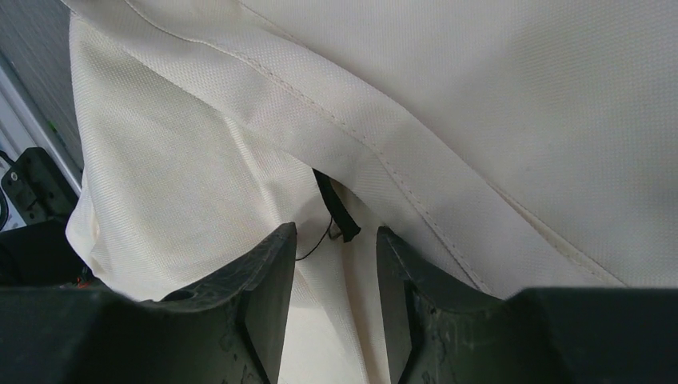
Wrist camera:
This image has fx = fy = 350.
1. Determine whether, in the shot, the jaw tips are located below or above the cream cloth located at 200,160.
below
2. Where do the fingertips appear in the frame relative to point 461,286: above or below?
above
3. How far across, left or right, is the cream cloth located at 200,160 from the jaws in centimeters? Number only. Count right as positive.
-6.2
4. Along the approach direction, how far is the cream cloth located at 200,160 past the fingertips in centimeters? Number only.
3.1
